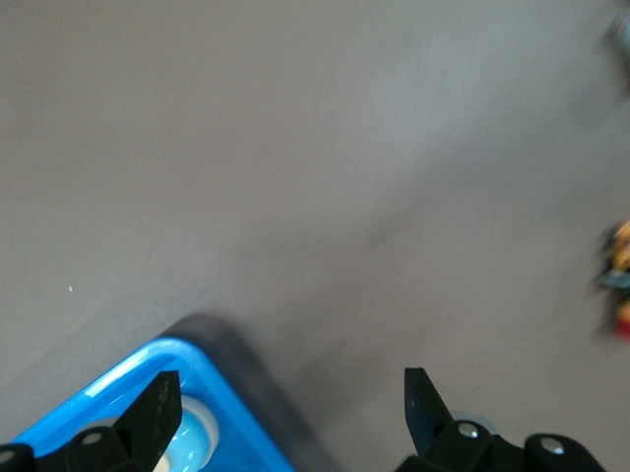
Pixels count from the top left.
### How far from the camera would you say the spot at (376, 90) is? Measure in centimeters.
26.8 centimeters

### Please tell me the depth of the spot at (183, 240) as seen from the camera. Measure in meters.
0.297 meters

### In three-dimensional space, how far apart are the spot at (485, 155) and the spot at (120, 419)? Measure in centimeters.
26.0 centimeters

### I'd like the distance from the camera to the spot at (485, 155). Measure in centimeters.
26.6 centimeters

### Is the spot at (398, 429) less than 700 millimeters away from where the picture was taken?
yes

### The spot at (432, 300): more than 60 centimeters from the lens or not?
no

